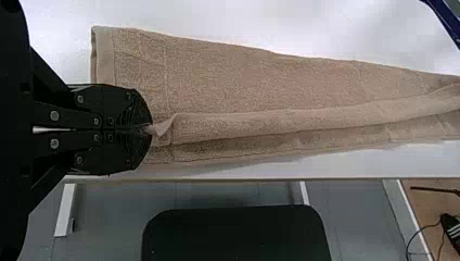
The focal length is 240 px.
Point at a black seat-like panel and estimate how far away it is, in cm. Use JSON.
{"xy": [235, 233], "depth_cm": 68.8}
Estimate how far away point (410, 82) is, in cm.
46.8
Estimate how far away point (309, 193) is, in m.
1.217
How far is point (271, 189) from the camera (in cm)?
117.1
